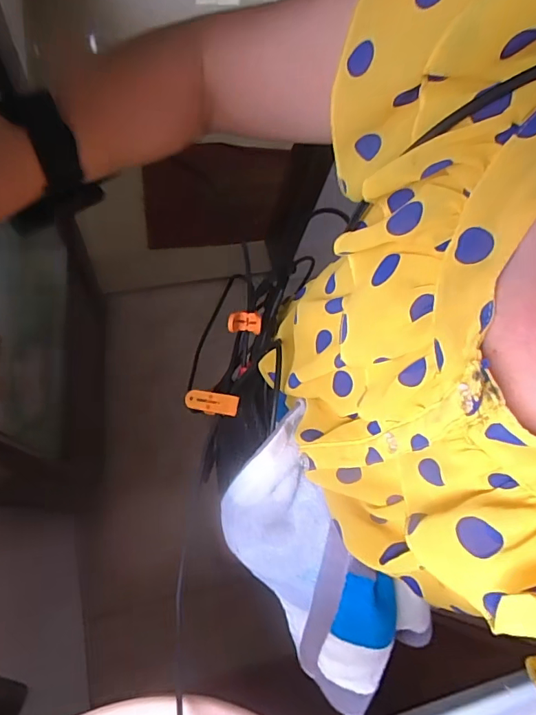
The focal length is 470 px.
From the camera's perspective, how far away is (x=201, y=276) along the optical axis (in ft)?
5.174

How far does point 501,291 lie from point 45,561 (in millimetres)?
976

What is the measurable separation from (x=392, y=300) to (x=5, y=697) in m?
0.255

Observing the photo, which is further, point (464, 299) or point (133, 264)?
point (133, 264)

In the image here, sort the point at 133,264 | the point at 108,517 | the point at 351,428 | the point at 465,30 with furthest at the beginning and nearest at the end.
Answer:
the point at 133,264, the point at 108,517, the point at 351,428, the point at 465,30

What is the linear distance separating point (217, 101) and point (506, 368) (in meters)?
0.268

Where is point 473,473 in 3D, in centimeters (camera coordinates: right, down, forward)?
(10.0, 5.6, 23.8)

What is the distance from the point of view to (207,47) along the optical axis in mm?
318

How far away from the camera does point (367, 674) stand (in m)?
0.405

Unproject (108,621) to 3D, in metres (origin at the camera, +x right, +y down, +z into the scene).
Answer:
(-0.309, 0.505, 0.925)

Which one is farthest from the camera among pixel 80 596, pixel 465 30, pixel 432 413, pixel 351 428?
pixel 80 596

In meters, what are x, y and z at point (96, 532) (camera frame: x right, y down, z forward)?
(-0.363, 0.367, 0.998)

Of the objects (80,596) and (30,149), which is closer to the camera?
(30,149)

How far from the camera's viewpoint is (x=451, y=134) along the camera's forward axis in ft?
0.717

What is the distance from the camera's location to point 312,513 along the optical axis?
38.1cm

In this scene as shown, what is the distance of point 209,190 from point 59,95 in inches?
59.32

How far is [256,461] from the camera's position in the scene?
1.199ft

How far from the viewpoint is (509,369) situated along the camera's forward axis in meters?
0.219

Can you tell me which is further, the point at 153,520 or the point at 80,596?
the point at 153,520

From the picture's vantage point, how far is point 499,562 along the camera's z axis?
0.211 metres

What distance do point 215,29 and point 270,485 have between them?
1.122ft

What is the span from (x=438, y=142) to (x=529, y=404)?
0.128m

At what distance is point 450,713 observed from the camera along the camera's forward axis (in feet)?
1.783
